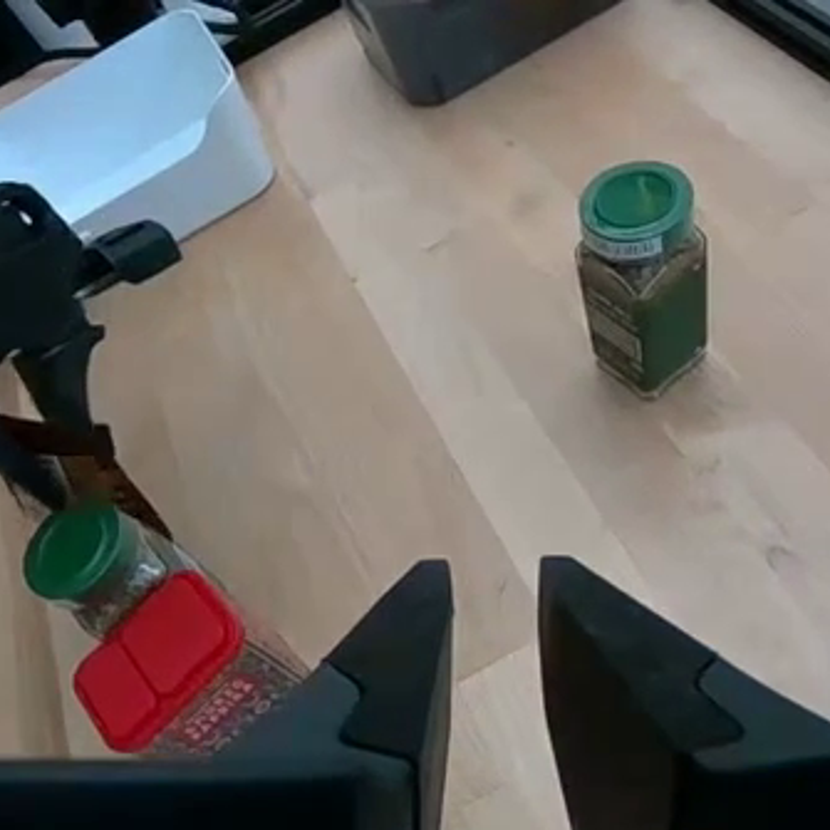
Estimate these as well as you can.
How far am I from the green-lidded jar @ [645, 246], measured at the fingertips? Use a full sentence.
Distance from the claw tips to the green-lidded jar @ [645, 246] is estimated at 238 millimetres.
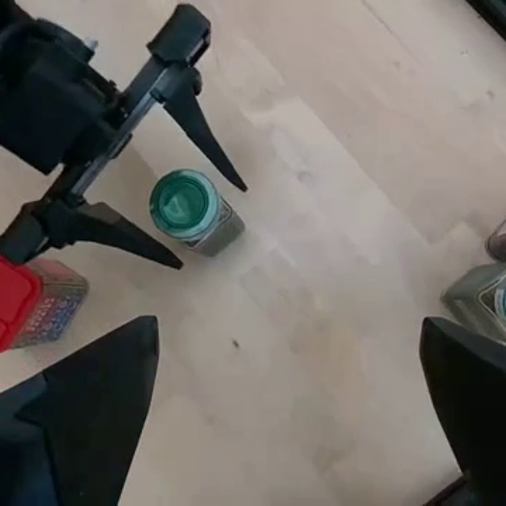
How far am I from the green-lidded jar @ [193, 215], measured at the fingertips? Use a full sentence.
Distance from the claw tips to the green-lidded jar @ [193, 215] is estimated at 190 millimetres.
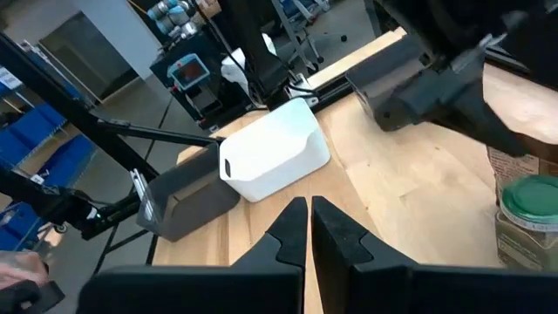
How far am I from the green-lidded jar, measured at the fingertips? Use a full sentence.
Distance from the claw tips to the green-lidded jar is estimated at 194 millimetres.
